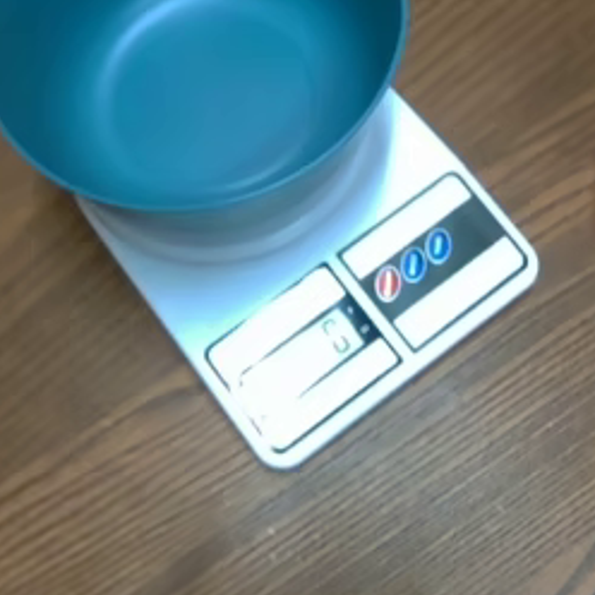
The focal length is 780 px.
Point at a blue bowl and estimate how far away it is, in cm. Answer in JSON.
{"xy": [190, 29], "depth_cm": 36.5}
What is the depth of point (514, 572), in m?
0.32
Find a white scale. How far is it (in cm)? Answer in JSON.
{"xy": [313, 301], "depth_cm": 34.2}
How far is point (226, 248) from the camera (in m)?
0.34
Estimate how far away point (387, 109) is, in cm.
36.8
